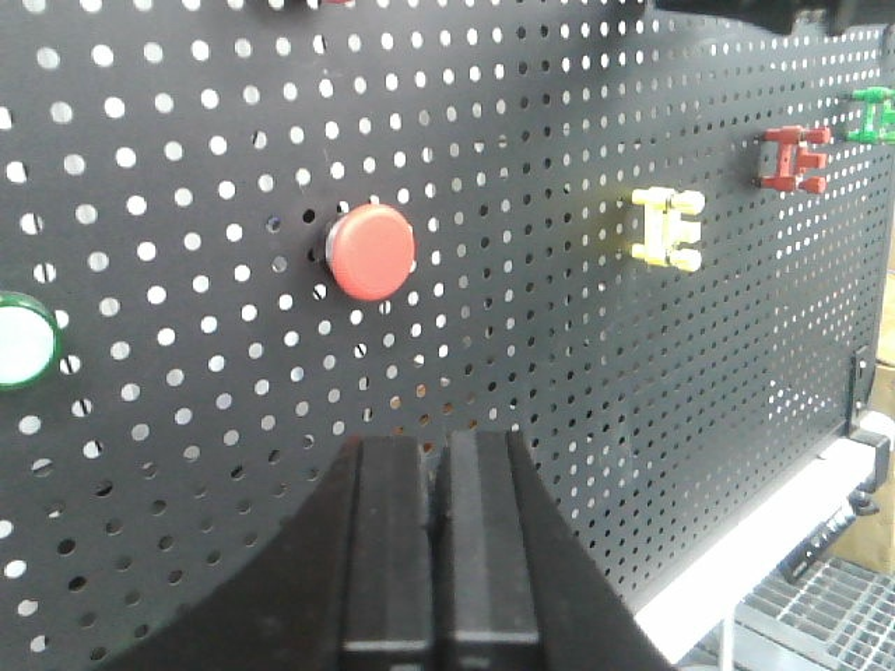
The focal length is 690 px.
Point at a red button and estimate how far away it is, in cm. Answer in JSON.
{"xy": [371, 248], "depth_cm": 26.9}
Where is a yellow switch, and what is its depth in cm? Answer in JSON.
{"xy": [666, 231], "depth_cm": 38.1}
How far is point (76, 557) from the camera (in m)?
0.250
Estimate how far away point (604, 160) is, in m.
0.389
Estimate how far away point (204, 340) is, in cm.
26.3
